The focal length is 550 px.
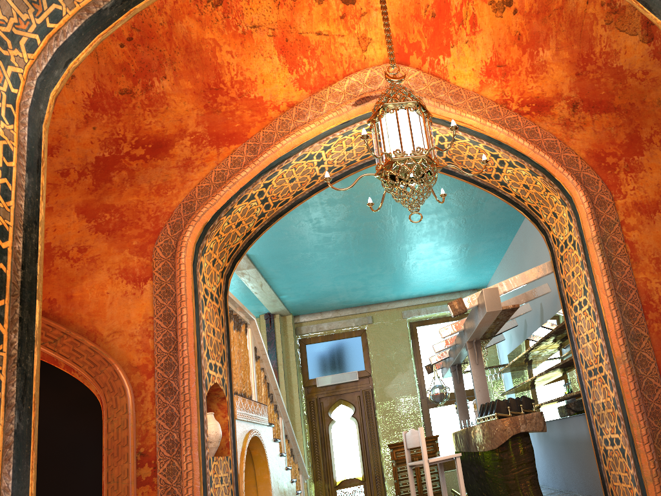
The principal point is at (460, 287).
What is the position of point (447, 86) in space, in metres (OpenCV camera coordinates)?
(-0.19, -1.99, 5.45)

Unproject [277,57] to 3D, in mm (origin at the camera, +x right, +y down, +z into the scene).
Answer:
(-1763, -2145, 5124)

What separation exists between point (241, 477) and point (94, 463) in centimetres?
126

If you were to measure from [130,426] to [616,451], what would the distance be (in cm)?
420

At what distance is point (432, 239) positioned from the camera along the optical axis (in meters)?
9.43

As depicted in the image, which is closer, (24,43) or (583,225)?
(24,43)

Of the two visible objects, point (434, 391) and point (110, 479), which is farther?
point (434, 391)

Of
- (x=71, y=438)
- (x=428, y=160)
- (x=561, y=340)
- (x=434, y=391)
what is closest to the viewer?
(x=428, y=160)

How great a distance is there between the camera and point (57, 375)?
5.12 metres

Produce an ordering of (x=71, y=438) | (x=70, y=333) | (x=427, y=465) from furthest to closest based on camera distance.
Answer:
1. (x=427, y=465)
2. (x=71, y=438)
3. (x=70, y=333)

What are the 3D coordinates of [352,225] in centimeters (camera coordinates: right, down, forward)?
(-167, -93, 820)

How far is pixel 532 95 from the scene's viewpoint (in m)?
5.63

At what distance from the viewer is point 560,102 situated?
222 inches

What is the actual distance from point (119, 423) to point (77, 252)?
1530mm

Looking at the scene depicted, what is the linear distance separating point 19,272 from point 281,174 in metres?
3.22

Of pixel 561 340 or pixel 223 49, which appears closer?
pixel 223 49

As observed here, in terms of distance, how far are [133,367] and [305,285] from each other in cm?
611

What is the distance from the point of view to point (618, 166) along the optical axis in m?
5.52

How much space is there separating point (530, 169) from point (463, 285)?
7103mm

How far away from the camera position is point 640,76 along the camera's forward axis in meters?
5.81

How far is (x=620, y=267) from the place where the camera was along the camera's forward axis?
17.0 feet

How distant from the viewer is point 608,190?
5409 millimetres

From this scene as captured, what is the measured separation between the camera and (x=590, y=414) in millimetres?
5762
